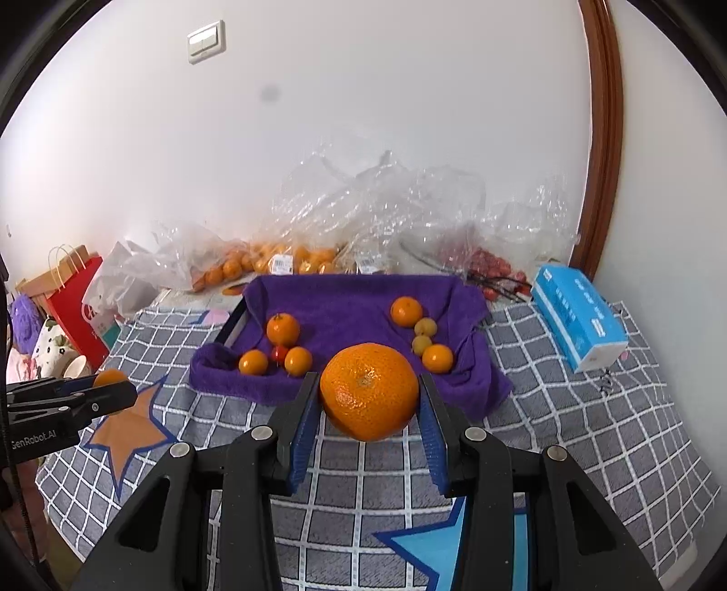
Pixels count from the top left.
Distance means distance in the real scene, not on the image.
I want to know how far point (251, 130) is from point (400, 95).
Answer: around 287 mm
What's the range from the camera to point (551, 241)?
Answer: around 427 mm
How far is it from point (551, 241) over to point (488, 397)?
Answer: around 348 mm
